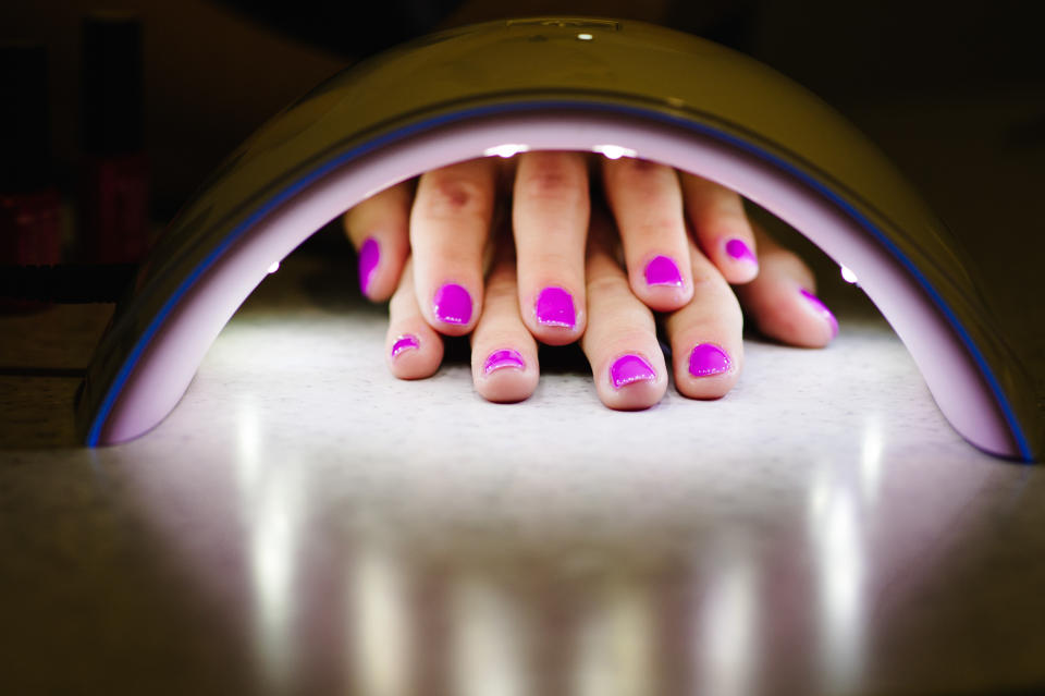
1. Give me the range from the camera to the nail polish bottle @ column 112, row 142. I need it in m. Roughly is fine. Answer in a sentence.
The range from the camera to the nail polish bottle @ column 112, row 142 is 0.51m.
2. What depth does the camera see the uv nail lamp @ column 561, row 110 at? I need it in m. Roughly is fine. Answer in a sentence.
The camera is separated from the uv nail lamp @ column 561, row 110 by 0.37m.
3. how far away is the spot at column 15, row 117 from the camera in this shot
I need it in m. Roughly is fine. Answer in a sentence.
The spot at column 15, row 117 lies at roughly 0.47m from the camera.
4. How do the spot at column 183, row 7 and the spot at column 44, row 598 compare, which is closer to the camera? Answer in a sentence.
Of the two, the spot at column 183, row 7 and the spot at column 44, row 598, the one nearest the camera is the spot at column 44, row 598.
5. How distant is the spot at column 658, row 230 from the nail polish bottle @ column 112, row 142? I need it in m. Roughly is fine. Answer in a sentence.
The distance of the nail polish bottle @ column 112, row 142 from the spot at column 658, row 230 is about 0.17m.
